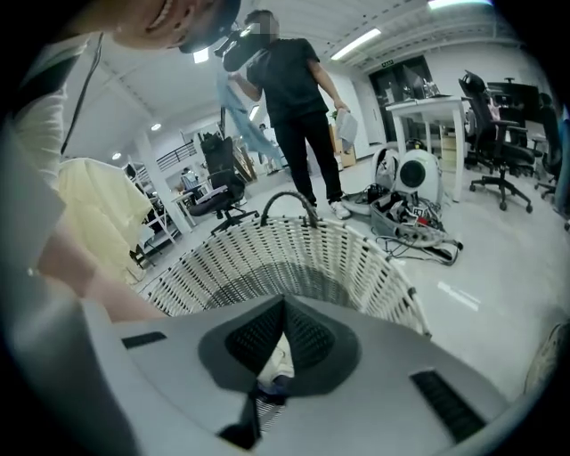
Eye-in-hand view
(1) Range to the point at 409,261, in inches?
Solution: 18in
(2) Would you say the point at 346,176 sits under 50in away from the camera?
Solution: no
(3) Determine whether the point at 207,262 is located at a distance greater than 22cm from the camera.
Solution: yes
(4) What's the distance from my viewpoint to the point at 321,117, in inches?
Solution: 31in
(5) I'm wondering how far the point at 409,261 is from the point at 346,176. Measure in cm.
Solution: 192cm
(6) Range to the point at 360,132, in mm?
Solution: 2818mm
